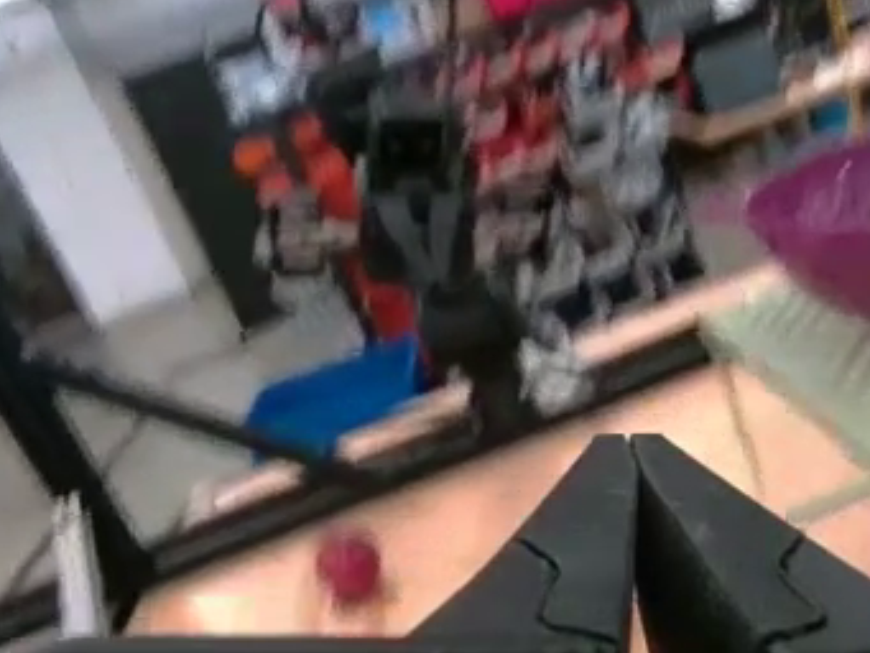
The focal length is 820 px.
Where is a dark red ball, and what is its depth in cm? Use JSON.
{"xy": [345, 559], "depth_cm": 59.3}
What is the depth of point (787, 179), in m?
0.41
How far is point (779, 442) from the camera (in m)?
0.60
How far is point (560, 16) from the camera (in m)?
2.19
